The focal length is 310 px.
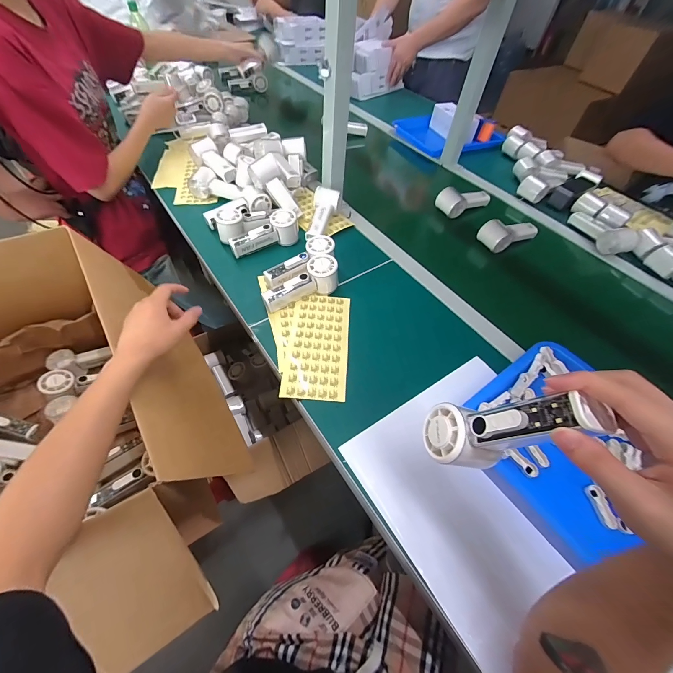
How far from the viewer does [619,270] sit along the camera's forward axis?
78.0 cm

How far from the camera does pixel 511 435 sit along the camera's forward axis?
253 millimetres

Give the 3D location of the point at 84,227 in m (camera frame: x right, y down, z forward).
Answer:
(-0.729, -0.316, 0.891)

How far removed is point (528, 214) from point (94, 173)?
3.679 ft

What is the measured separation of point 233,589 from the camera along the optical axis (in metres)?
0.912

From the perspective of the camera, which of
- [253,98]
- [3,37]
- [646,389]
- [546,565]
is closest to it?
[646,389]

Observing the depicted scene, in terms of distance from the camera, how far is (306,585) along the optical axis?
51.8cm

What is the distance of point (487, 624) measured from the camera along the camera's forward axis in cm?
33.8

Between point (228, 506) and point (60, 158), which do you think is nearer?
point (60, 158)

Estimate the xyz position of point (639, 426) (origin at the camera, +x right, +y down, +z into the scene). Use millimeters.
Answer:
(186, 55, 190)

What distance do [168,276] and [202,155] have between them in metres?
0.393

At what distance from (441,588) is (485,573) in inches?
2.26

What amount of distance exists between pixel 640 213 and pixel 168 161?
138.4 centimetres

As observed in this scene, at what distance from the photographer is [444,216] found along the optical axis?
2.709 feet

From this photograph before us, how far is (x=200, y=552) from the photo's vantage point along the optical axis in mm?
893

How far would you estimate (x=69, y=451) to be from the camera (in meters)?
0.296

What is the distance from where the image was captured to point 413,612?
44.3cm

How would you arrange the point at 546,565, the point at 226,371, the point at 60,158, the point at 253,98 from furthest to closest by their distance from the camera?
the point at 253,98, the point at 226,371, the point at 60,158, the point at 546,565

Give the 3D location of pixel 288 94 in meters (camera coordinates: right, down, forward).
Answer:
(-0.261, -1.317, 1.679)

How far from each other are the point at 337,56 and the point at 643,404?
2.321 ft

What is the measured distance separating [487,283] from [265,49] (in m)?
1.069

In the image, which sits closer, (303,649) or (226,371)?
(303,649)

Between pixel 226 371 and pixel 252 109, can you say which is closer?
pixel 226 371
